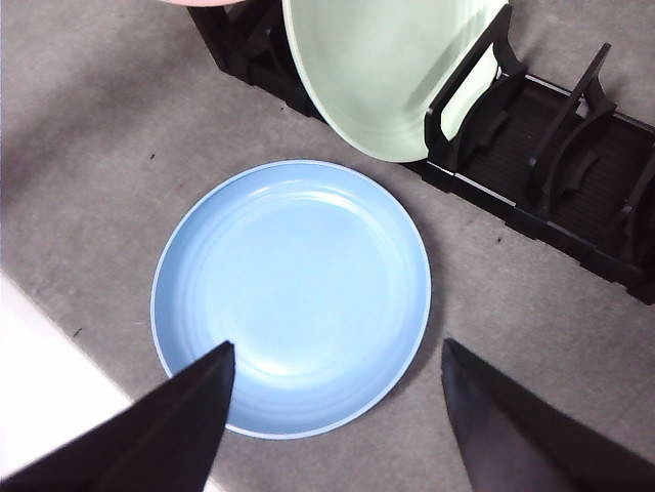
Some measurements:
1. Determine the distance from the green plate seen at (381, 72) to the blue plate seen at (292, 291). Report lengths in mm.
172 millimeters.
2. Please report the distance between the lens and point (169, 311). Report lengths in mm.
338 millimeters.
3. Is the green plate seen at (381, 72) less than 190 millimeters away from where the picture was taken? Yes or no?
No.
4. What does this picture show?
A light blue plate lies on a grey surface between two dark gripper fingers, next to a black rack with a pale green plate and part of a pink item at the top edge.
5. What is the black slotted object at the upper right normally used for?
It is a rack normally used for holding plates or dishes upright.
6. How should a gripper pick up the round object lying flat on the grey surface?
Grasp it gently by the raised rim and keep it steady while lifting.
